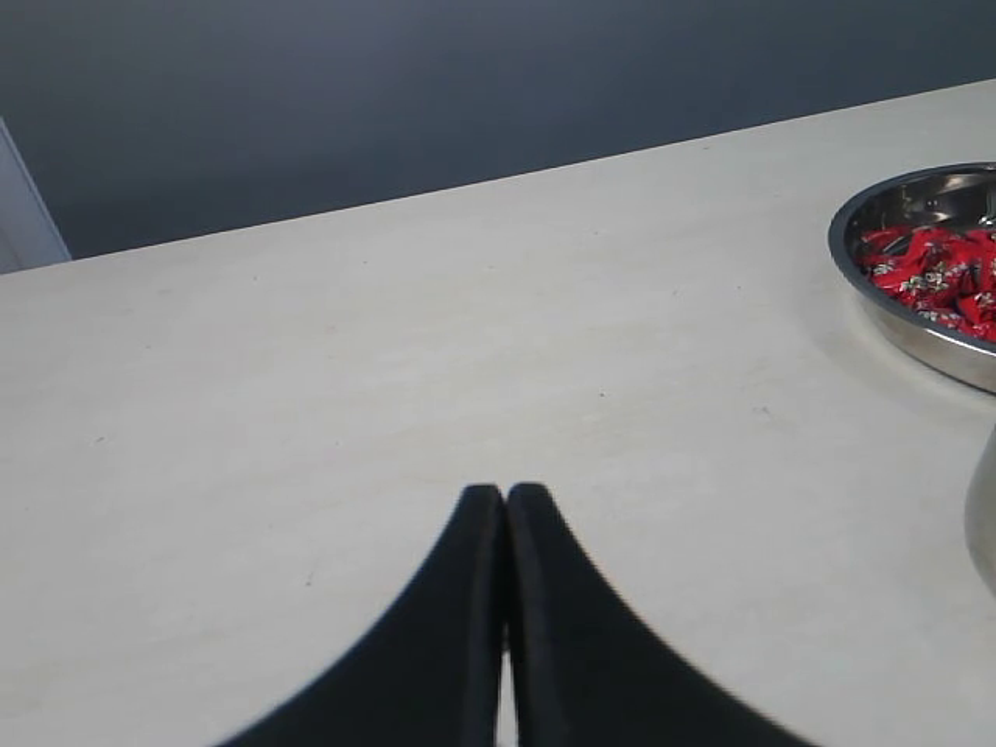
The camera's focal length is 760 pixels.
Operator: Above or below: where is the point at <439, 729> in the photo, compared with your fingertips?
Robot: Below.
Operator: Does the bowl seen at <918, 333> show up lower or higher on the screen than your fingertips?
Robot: Higher.
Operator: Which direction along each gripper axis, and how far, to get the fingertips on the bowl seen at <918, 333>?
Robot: Right by 21.4 centimetres / down by 6.4 centimetres / forward by 26.9 centimetres.
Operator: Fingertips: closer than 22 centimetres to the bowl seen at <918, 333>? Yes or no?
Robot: No.
